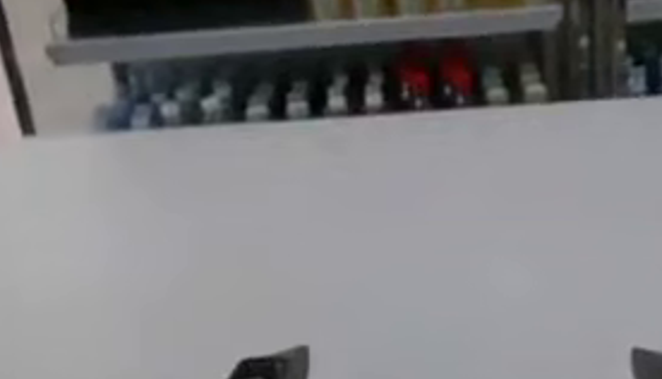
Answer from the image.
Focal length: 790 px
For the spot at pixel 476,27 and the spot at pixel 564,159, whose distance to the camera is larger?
spot at pixel 476,27

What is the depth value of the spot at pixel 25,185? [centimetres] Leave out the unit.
64

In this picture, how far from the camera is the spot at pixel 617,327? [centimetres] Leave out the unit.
39

